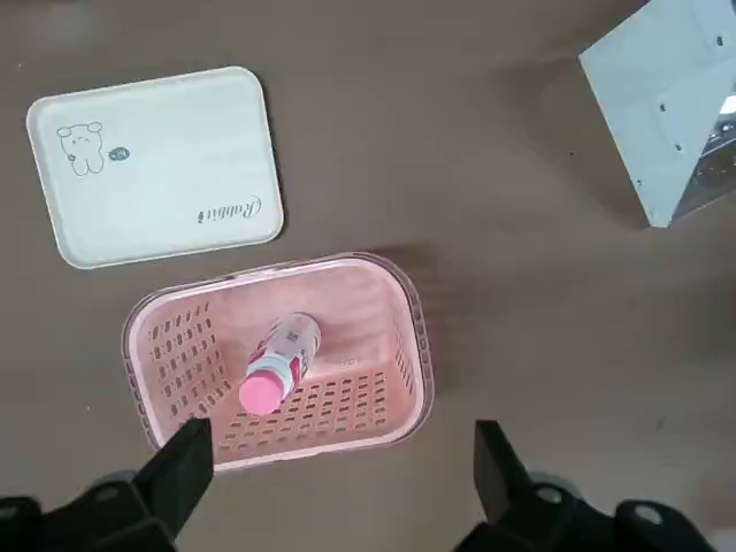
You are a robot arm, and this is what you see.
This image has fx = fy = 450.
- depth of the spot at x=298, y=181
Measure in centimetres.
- About 58.0 centimetres.
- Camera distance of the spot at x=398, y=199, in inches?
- About 22.9 inches.
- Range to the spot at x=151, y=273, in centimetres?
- About 60.2 centimetres.
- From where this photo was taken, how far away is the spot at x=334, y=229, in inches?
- About 23.2 inches.
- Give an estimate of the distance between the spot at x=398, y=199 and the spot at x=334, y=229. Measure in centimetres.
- About 9.3 centimetres.
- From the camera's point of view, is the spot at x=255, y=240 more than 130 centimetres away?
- No.
